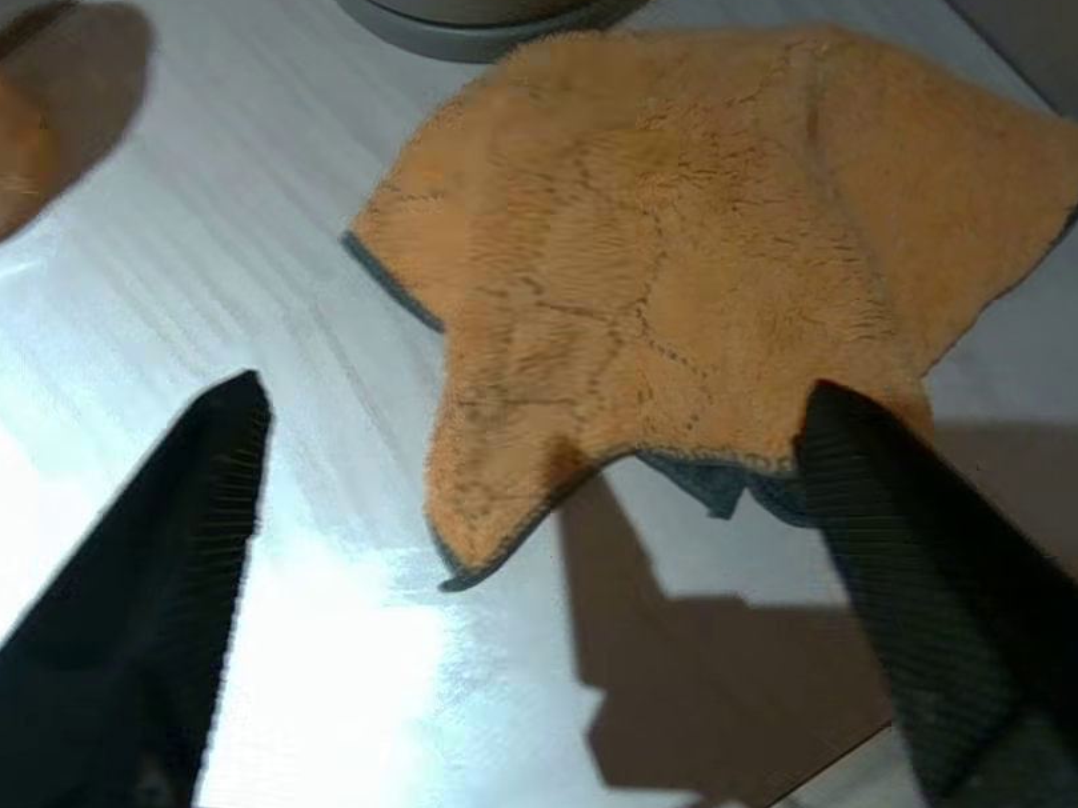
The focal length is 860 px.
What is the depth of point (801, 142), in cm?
20.0
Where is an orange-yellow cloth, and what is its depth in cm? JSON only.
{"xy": [698, 220], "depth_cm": 19.8}
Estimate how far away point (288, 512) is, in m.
0.266
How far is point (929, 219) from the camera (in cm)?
22.4
